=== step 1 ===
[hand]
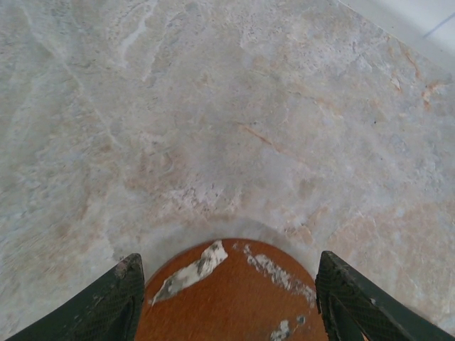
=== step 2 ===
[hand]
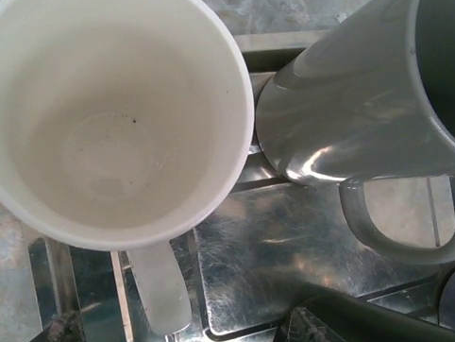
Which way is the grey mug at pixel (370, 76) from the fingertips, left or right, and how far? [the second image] 66 mm to the right
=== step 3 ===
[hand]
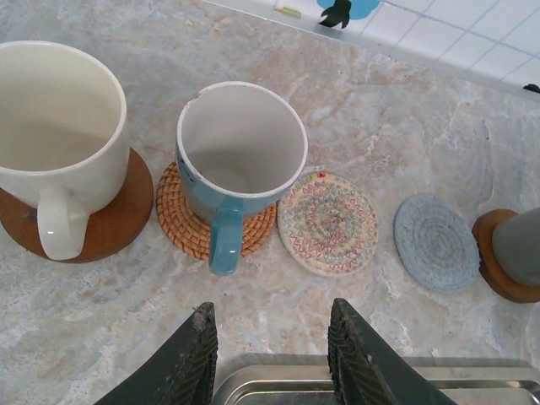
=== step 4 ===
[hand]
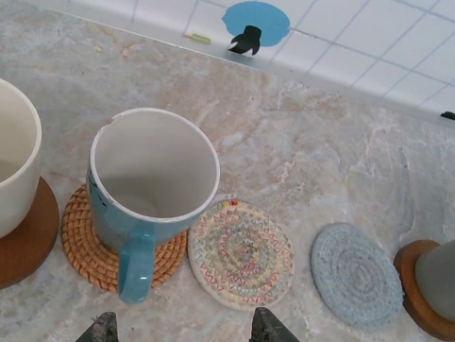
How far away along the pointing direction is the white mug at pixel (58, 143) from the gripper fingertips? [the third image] around 168 mm
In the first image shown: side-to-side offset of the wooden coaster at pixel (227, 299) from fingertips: 1 mm to the left
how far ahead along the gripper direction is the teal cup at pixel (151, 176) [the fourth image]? around 203 mm
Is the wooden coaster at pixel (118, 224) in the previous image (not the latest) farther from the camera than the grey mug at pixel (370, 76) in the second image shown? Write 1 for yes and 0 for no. 1
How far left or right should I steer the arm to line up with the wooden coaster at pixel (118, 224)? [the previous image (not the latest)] 119 mm to the left
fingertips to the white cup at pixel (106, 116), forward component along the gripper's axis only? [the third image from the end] around 120 mm
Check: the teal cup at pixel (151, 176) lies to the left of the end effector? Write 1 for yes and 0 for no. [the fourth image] 1
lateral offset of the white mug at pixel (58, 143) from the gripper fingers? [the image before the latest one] 159 mm to the left
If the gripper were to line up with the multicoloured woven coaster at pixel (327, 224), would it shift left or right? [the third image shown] right
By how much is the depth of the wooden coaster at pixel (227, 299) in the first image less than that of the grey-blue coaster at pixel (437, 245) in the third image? 215 mm
